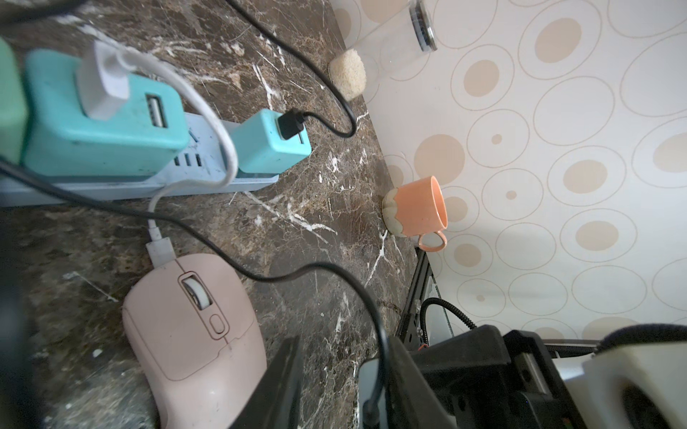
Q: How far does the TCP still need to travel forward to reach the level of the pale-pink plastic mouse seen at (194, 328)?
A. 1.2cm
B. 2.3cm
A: B
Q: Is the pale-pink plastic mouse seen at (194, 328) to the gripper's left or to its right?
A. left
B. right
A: A
